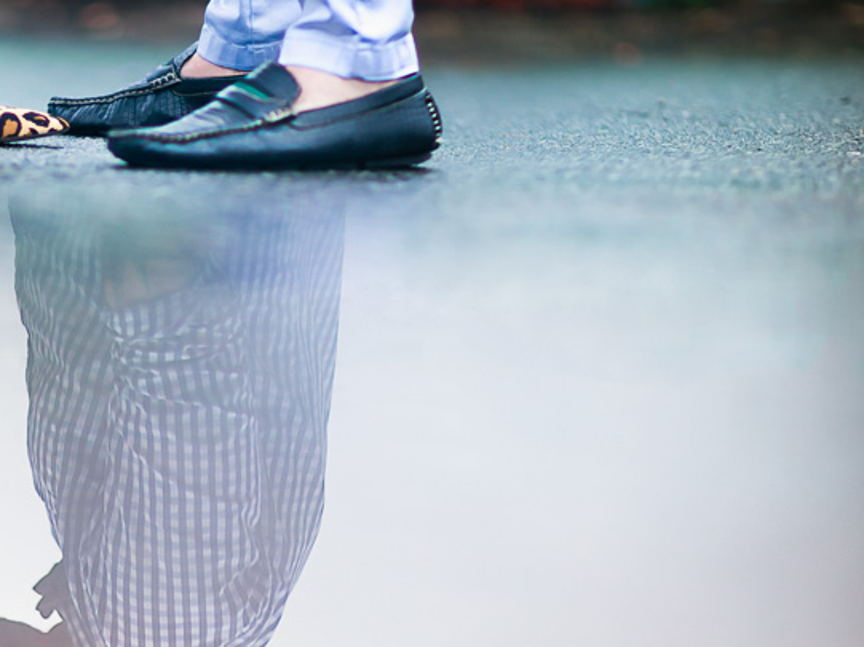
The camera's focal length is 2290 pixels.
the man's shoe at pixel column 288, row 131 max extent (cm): 28.2
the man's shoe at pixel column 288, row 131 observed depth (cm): 195.0
